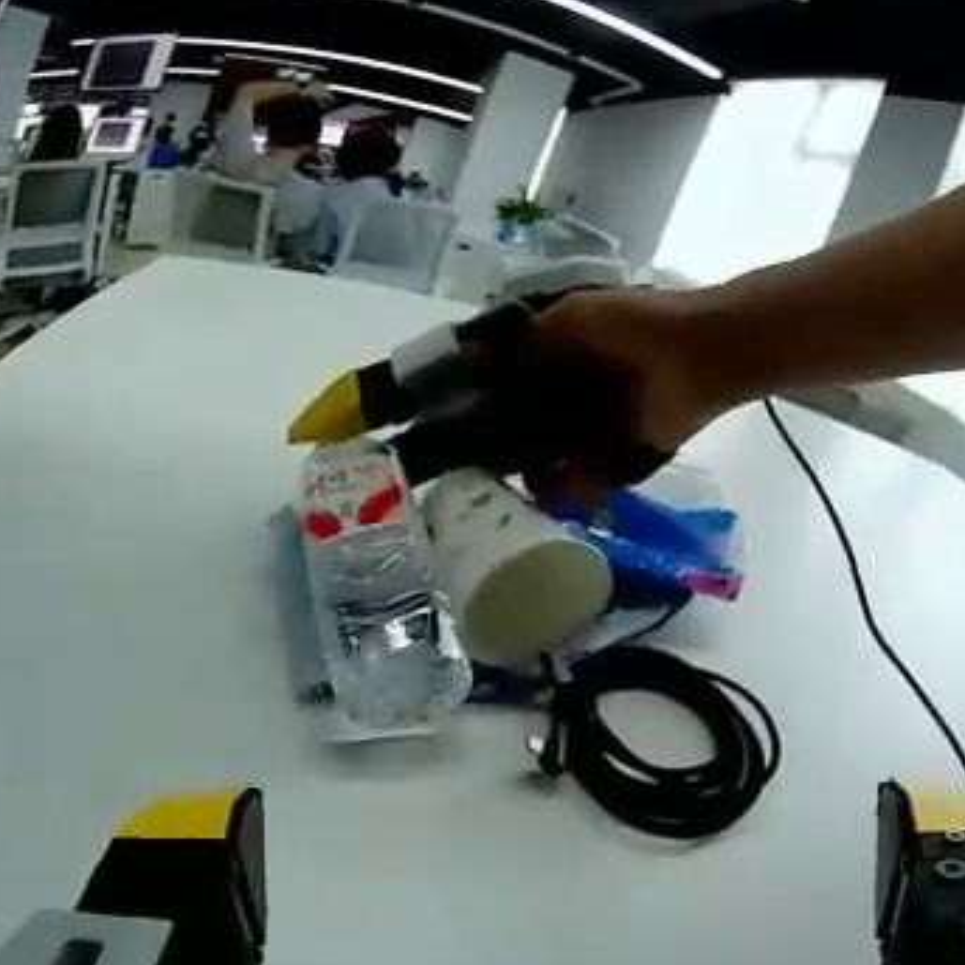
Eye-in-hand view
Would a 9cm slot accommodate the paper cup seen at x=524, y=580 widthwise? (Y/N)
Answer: Y
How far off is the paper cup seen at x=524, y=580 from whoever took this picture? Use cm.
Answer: 24.1
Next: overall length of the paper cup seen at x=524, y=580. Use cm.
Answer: 9.0
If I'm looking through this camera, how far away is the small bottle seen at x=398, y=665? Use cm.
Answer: 21.5
